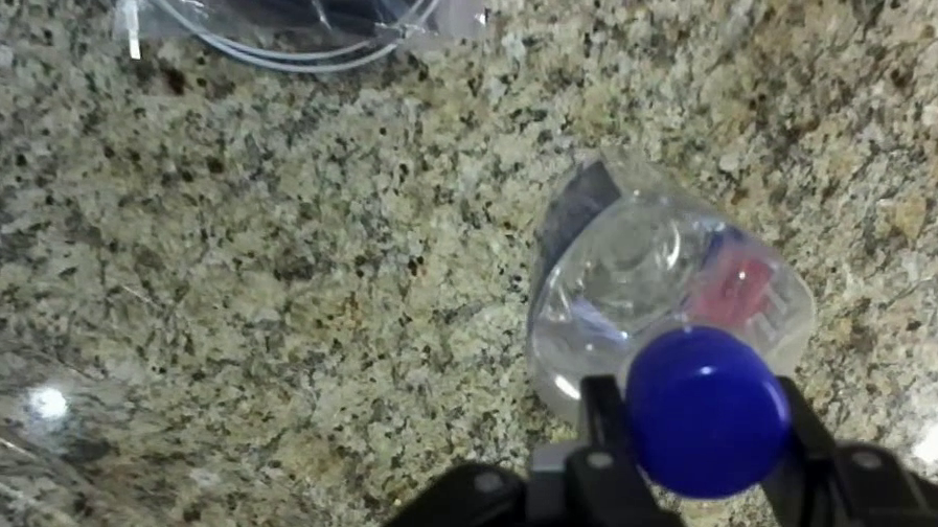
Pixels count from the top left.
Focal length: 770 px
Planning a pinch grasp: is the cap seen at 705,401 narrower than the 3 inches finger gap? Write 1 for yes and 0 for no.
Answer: 1
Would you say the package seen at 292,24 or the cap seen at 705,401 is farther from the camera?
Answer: It would be the package.
